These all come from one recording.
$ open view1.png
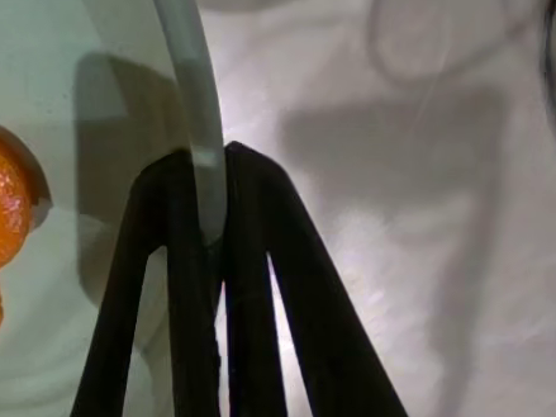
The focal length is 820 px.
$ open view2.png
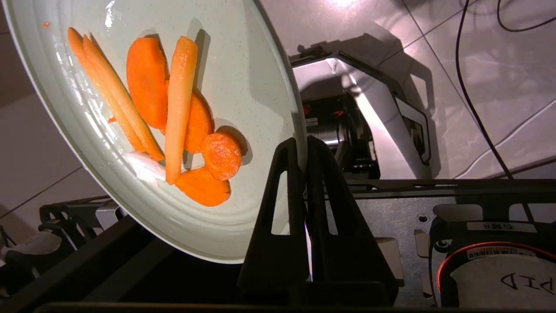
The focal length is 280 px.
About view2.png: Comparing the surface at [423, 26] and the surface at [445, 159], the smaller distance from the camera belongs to the surface at [423, 26].
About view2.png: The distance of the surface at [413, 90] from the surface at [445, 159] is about 32.9 cm.
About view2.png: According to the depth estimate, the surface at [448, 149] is 109.1 cm from the camera.
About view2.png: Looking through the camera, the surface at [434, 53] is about 92.6 cm away.
